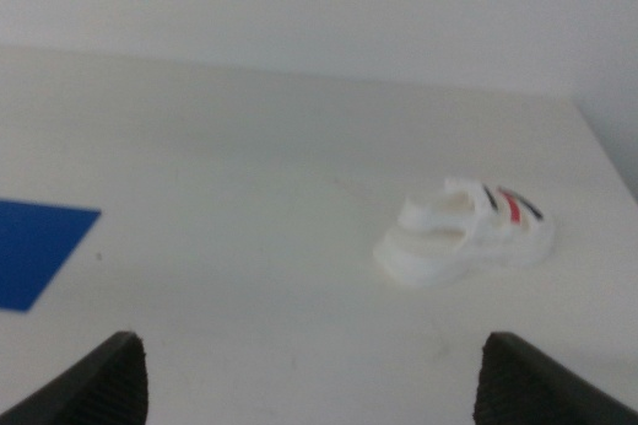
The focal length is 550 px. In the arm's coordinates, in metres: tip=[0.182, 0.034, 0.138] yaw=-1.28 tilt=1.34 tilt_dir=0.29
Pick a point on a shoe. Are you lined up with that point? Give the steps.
Shoe: pixel (466, 236)
Spot straight below the gripper: below the image
Gap right in the image ≈ 0.103 m
Gap up in the image ≈ 0.196 m
Image right, in the arm's axes = (cos(yaw), sin(yaw)) = (cos(-1.28), sin(-1.28)) = (0.287, -0.958)
Image up, in the arm's axes = (-sin(yaw), cos(yaw)) = (0.958, 0.287)
Move = gap right * image right + gap up * image up = 0.103 * (0.287, -0.958) + 0.196 * (0.958, 0.287) = (0.217, -0.042) m
New position = tip + move = (0.182, 0.034) + (0.217, -0.042) = (0.399, -0.008) m
Length of the move = sqrt(0.217^2 + (-0.042)^2) = 0.221 m
Lined up (within 0.02 m)? 0.221 >= 0.02, so no
